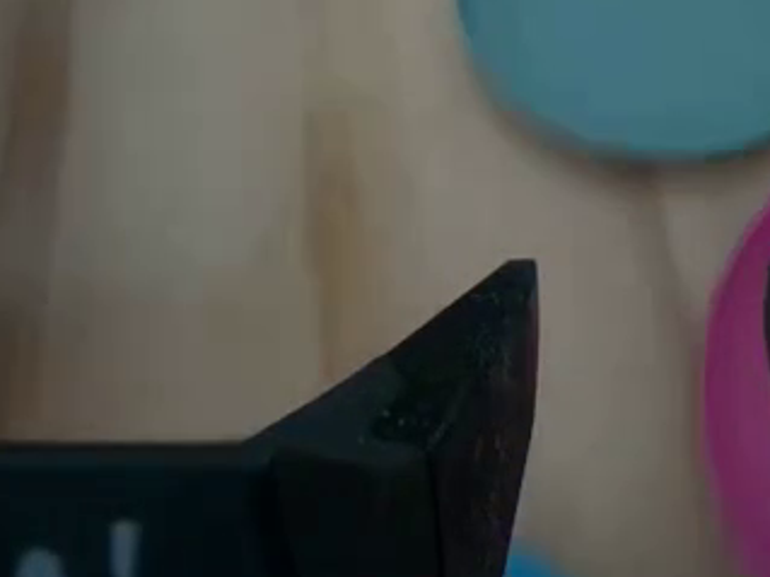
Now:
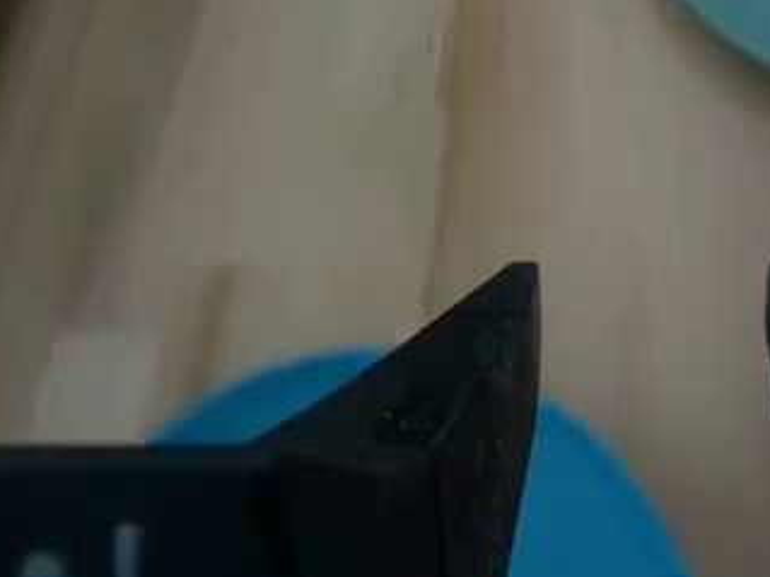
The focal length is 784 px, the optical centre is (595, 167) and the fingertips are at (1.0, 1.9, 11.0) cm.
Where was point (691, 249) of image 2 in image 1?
[567, 331]
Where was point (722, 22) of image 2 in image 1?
[553, 119]
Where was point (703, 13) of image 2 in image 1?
[534, 114]
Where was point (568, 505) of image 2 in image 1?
out of view
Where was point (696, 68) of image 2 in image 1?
[541, 164]
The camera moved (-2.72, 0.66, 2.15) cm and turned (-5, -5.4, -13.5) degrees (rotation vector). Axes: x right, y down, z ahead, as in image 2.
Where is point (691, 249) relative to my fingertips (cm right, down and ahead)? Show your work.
In image 1: (567, 331)
Lens distortion: small
With the camera's turn undone = (567, 331) rotated by (5, 5.4, 13.5) degrees = (611, 259)
Parallax in x = 611 - 691 = -80 px
Pixels from centre = 611 - 595 = 16 px
Depth = (focal length · move right - pixels from centre · move ahead) / parallax = (784 · (-2.72) - 16 · 2.15) / (-80) = (-2132.48 - 34.4) / (-80) = -2166.88 / (-80) = 27.1 cm
Right of the camera = (x - centre x) · depth / focal length = (691 - 595) · 27.1 / 784 = 3.3 cm
Down from the camera = (y - centre y) · depth / focal length = (249 - 167) · 27.1 / 784 = 2.8 cm
Offset = (right, down, depth) - fingertips = (3.3, 2.8, 27.1) - (1.0, 1.9, 11.0) = (2.3, 0.9, 16.1) cm
Would the fingertips close on that exact spot? no
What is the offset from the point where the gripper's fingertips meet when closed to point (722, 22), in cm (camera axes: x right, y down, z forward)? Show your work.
In image 1: (553, 119)
Lens distortion: small
With the camera's turn undone = (553, 119) rotated by (5, 5.4, 13.5) degrees = (647, 50)
Parallax in x = 647 - 722 = -75 px
Pixels from centre = 647 - 595 = 52 px
Depth = (focal length · move right - pixels from centre · move ahead) / parallax = (784 · (-2.72) - 52 · 2.15) / (-75) = (-2132.48 - 111.8) / (-75) = -2244.28 / (-75) = 29.9 cm
Right of the camera = (x - centre x) · depth / focal length = (722 - 595) · 29.9 / 784 = 4.8 cm
Down from the camera = (y - centre y) · depth / focal length = (22 - 167) · 29.9 / 784 = -5.5 cm
Offset = (right, down, depth) - fingertips = (4.8, -5.5, 29.9) - (1.0, 1.9, 11.0) = (3.8, -7.4, 18.9) cm
Would the fingertips close on that exact spot? no
